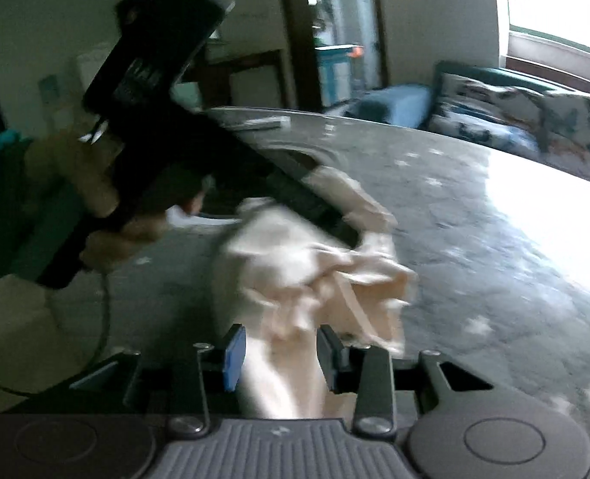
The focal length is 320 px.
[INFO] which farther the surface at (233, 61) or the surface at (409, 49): the surface at (233, 61)
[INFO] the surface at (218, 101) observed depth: 305 centimeters
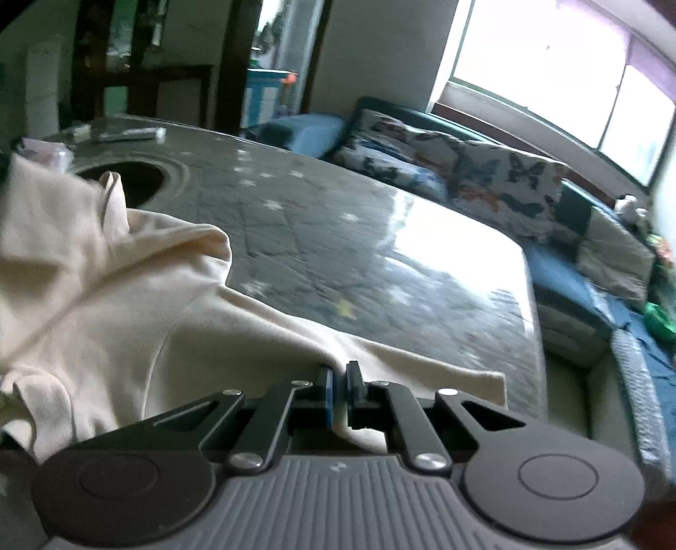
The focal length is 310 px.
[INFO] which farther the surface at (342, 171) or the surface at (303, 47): the surface at (303, 47)
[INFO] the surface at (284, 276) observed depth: 28 centimeters
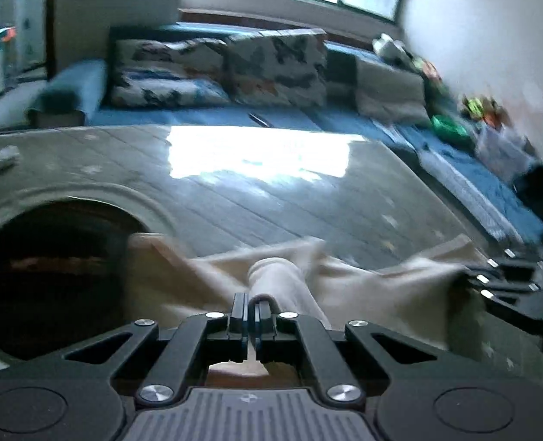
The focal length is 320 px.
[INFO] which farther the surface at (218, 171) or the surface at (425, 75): the surface at (425, 75)
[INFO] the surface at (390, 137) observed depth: 170 centimeters
